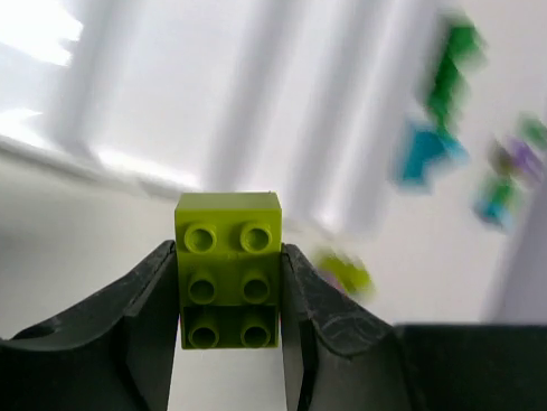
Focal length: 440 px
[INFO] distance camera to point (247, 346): 0.137 m
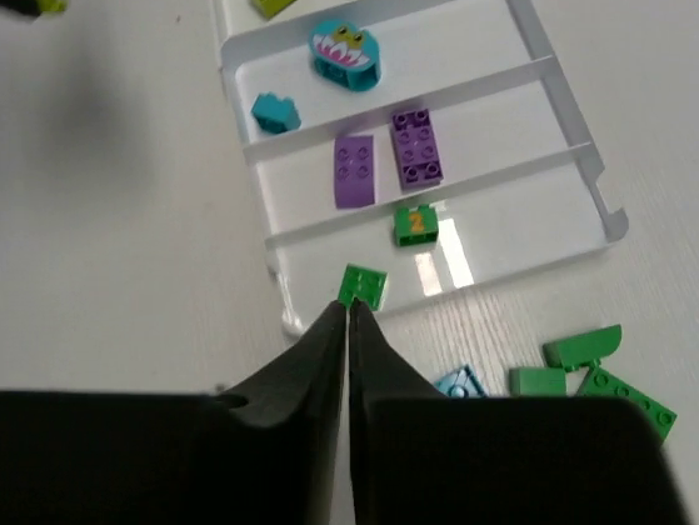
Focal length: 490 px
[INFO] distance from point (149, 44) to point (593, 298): 0.463 m
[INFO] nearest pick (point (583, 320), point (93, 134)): point (583, 320)
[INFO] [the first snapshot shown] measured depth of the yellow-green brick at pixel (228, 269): 0.132 m
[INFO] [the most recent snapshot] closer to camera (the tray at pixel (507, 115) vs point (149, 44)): the tray at pixel (507, 115)
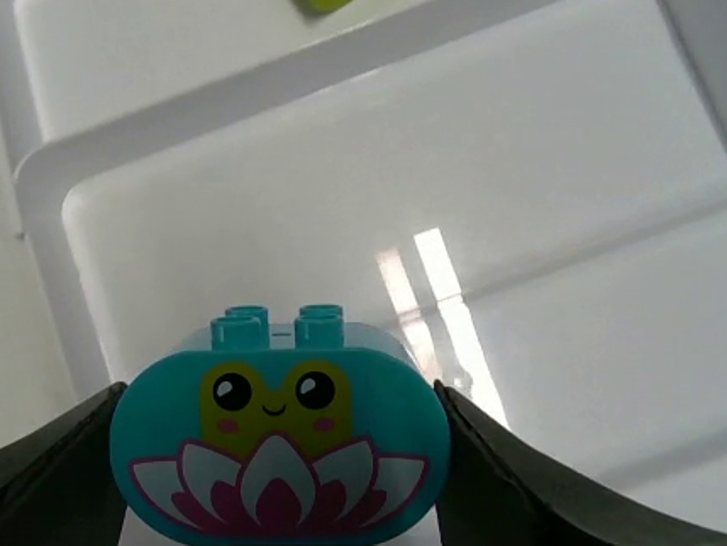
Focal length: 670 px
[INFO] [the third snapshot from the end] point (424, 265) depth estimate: 0.550 m
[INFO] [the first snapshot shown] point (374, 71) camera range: 0.385 m
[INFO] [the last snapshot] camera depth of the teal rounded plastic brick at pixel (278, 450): 0.118 m
